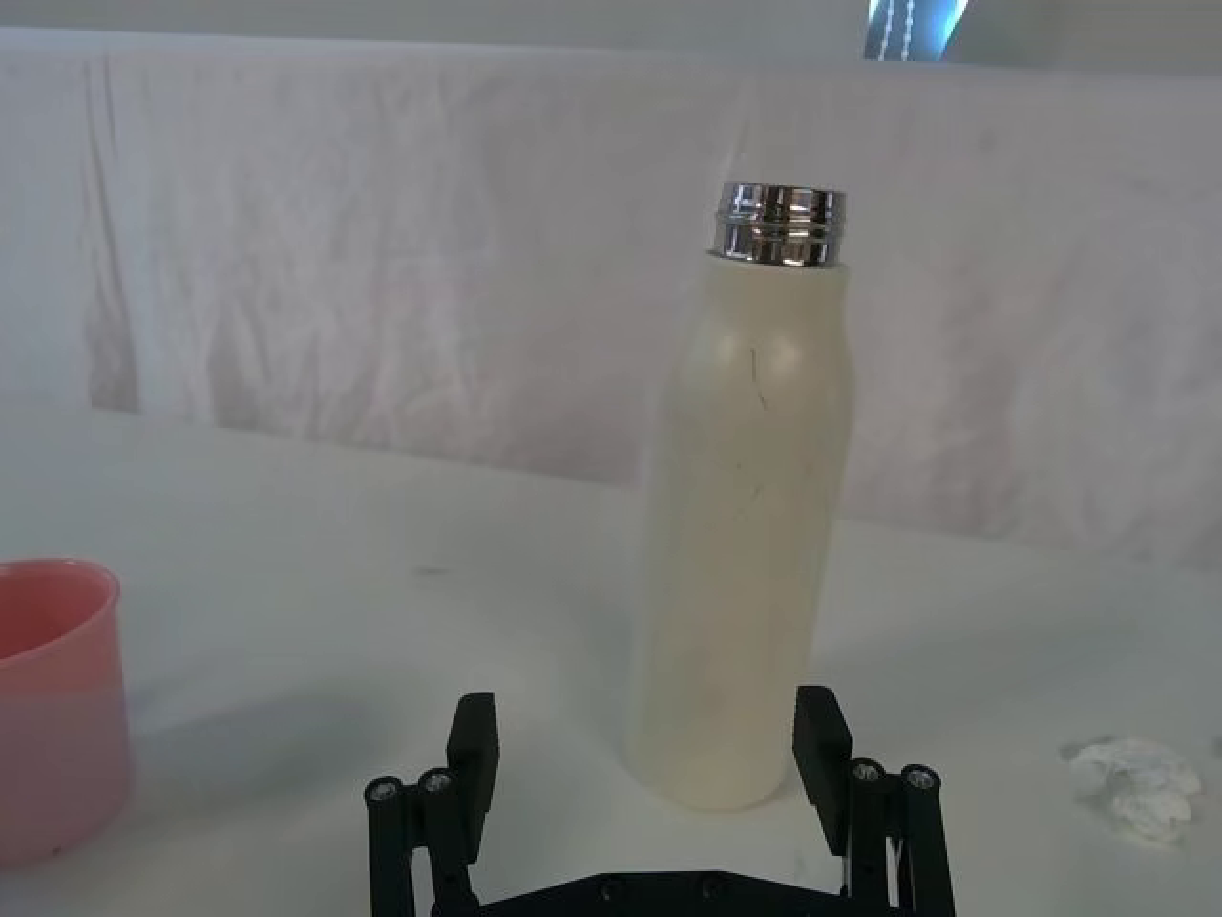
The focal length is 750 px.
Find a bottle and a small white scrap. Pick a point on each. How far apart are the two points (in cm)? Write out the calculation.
Bottle: pixel (757, 402), depth ≈ 22.3 cm
Small white scrap: pixel (1142, 784), depth ≈ 31.0 cm
Gap across the image ≈ 23.3 cm
Depth gap = 31.0 - 22.3 = 8.7 cm
Straight-line distance = √(gap across the image² + depth gap²) = √(23.3² + 8.7²) = 24.9 cm
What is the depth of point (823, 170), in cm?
52.4
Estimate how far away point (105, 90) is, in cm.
62.2
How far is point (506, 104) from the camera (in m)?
0.555
